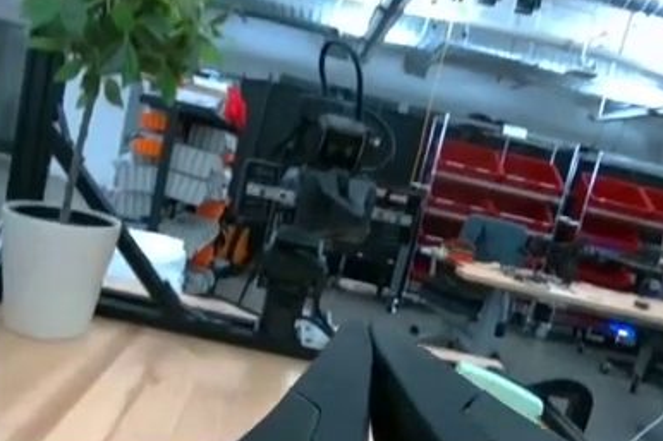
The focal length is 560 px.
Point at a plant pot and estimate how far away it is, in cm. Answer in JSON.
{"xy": [60, 270], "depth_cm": 60.4}
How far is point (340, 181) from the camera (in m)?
0.54
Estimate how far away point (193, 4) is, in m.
0.60
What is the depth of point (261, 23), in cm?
480.4
